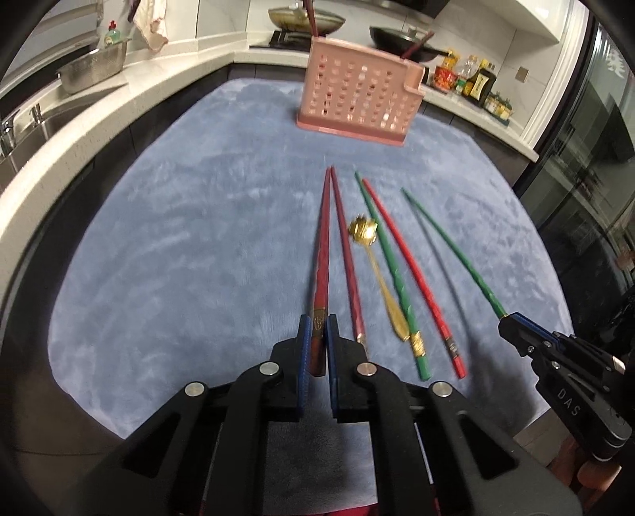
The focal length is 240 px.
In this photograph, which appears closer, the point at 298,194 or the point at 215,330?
the point at 215,330

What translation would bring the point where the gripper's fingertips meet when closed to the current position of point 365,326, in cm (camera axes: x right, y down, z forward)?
(3.6, 1.8, 5.0)

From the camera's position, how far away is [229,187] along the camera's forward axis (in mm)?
236

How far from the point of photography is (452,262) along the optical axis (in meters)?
0.238

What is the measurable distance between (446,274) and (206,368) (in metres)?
0.231

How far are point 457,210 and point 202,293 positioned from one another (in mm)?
323

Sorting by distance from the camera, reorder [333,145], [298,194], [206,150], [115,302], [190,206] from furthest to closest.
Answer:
1. [333,145]
2. [206,150]
3. [298,194]
4. [190,206]
5. [115,302]

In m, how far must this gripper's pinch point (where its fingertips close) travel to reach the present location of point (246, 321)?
0.063

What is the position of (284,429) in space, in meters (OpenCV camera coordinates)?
(-0.022, 0.111, 0.128)

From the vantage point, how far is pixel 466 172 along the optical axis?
382 mm

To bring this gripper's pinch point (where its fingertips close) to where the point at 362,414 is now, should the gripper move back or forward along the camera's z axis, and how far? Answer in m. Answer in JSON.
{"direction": "back", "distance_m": 0.068}

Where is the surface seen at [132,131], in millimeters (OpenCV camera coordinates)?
(-311, -211, 279)

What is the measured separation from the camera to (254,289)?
180 millimetres

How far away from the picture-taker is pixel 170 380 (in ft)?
0.422

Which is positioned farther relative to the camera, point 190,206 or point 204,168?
point 204,168

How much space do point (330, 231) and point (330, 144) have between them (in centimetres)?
16.8

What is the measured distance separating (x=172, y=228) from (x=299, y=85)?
1.613 ft

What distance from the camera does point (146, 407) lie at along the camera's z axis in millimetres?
113

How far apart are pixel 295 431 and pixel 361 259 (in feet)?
0.496

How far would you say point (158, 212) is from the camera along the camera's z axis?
0.662 ft

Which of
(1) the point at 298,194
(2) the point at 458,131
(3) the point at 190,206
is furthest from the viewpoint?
(2) the point at 458,131

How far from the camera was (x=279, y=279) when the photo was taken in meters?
0.189

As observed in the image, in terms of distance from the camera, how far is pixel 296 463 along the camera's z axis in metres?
0.116

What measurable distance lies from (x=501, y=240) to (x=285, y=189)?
0.312 metres

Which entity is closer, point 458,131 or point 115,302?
point 115,302

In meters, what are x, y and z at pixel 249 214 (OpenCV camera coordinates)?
(-0.064, -0.040, 0.220)

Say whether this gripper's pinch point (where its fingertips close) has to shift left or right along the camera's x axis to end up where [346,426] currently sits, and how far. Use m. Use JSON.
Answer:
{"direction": "right", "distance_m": 0.019}
